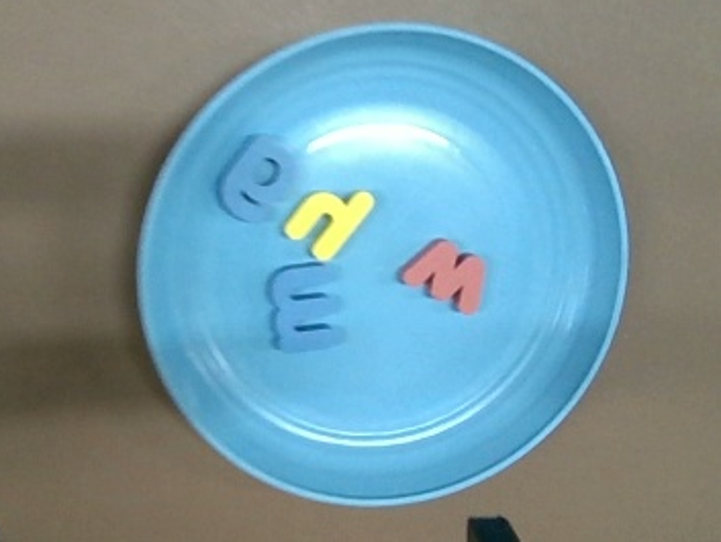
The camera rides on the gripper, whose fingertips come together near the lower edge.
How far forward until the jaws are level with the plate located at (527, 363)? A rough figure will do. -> 18 centimeters.
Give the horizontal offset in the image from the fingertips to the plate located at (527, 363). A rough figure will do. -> Right: 12 centimeters.
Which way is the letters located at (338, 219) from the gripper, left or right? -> Right.
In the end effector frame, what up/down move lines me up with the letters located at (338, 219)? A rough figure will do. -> Up: 5 centimeters.
